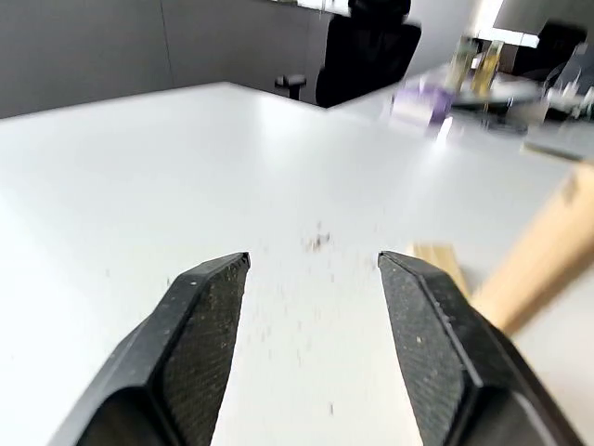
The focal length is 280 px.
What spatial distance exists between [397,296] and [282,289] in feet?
0.445

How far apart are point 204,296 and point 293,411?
0.112 m

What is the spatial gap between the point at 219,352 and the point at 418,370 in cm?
5.1

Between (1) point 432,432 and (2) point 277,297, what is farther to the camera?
(2) point 277,297

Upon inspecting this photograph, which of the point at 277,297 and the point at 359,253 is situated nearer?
the point at 277,297

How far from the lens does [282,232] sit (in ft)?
0.857

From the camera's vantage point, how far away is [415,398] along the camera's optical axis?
7.1 cm

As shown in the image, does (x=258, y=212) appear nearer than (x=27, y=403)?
No

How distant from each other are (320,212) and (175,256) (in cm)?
14.5

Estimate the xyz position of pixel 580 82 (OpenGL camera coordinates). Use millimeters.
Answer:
(1065, 619, -1067)

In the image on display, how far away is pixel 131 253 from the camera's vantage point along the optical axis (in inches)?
8.62

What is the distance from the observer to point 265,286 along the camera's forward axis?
21.0 cm

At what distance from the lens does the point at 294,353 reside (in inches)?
6.78

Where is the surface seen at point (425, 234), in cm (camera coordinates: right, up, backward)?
(12.1, 0.7, -28.5)

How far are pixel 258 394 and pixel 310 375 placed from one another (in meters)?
0.031

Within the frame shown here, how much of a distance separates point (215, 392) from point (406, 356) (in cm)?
5.2

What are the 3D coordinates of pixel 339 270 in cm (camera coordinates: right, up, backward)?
(2.7, -2.4, -23.2)

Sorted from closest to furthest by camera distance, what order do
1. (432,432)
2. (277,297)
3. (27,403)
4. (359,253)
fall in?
(432,432) → (27,403) → (277,297) → (359,253)

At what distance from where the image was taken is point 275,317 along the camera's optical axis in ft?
0.626

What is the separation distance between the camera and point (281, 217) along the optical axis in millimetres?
279

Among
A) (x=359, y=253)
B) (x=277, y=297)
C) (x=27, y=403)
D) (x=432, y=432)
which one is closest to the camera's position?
(x=432, y=432)

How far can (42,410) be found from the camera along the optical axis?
0.435 ft

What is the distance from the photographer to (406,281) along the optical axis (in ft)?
0.250
